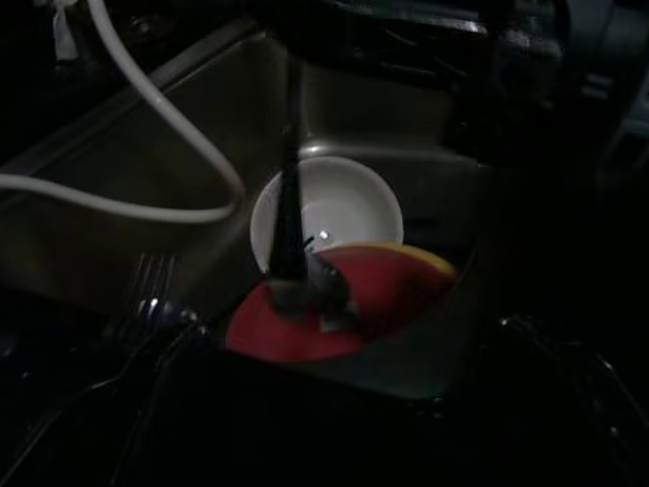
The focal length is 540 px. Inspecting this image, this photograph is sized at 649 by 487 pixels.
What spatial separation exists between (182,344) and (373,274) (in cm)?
39.1

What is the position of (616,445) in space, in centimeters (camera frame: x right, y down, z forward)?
(3.8, 2.6, 6.9)

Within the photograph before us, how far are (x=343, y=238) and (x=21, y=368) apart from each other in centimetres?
35.7

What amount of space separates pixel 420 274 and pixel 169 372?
1.295 feet

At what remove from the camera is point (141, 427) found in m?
0.067

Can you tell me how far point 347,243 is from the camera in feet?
1.723

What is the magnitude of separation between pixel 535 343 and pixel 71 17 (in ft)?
1.686

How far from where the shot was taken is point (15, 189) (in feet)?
1.300

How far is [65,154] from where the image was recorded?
439 mm

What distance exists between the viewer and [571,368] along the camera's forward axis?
8.1 centimetres

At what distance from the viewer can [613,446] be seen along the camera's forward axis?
7.0 cm

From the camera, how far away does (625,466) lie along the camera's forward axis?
6.7 centimetres

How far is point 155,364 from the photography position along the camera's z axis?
0.257ft

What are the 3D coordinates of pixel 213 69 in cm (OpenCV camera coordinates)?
(-12.0, -18.6, 55.7)

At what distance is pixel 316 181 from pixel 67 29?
27.2 centimetres

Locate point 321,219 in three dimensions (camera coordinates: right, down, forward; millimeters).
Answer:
(-4, -25, 541)

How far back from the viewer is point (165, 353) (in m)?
0.081

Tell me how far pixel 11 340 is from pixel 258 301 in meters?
0.255
